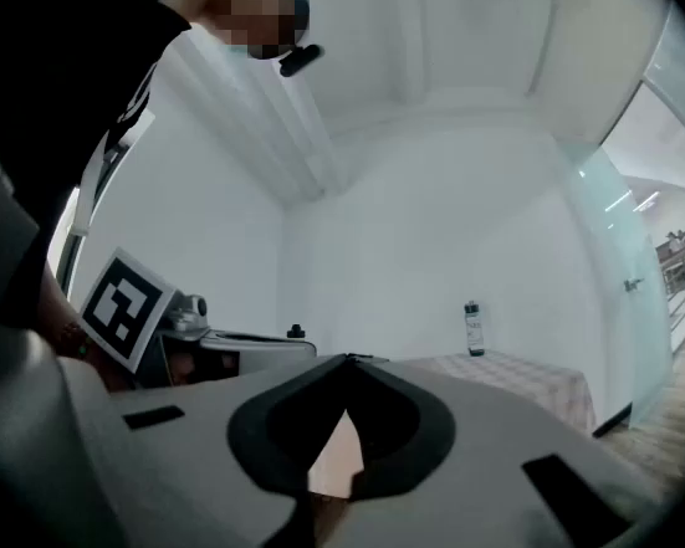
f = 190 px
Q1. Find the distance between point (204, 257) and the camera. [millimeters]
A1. 778

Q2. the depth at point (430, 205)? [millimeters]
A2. 811

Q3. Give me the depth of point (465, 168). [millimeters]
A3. 804

